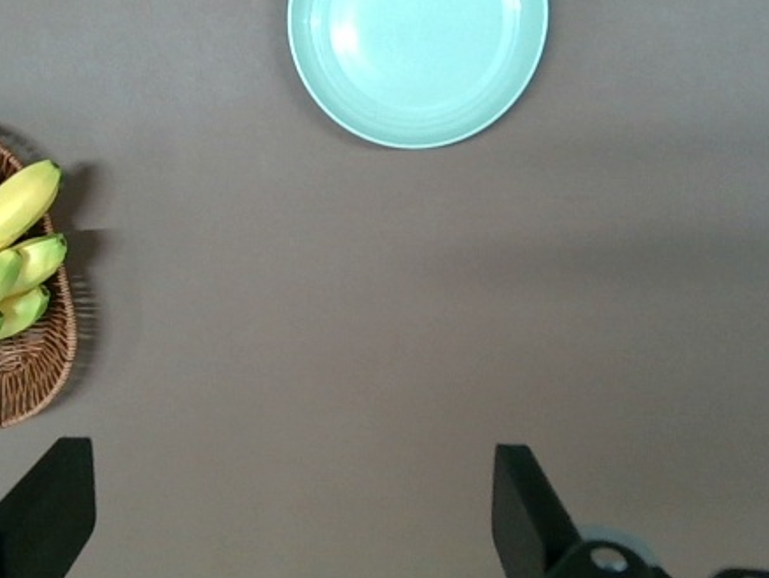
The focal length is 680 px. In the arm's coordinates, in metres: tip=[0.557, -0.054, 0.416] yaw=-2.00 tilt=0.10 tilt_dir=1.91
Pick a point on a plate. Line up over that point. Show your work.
Plate: at (420, 11)
Spot straight below the gripper: (359, 221)
Gap right in the picture ~ 0.051 m
Gap up in the picture ~ 0.171 m
Picture right, in the arm's axes = (cos(yaw), sin(yaw)) = (cos(-2.00), sin(-2.00)) = (-0.416, -0.909)
Picture up, in the arm's axes = (-sin(yaw), cos(yaw)) = (0.909, -0.416)
Move = gap right * picture right + gap up * picture up = 0.051 * (-0.416, -0.909) + 0.171 * (0.909, -0.416) = (0.134, -0.117) m
Goal = tip + move = (0.557, -0.054) + (0.134, -0.117) = (0.691, -0.171) m
Distance to move = sqrt(0.134**2 + (-0.117)**2) = 0.178 m
Lined up before moving (within 0.02 m)? 0.178 >= 0.02, so no
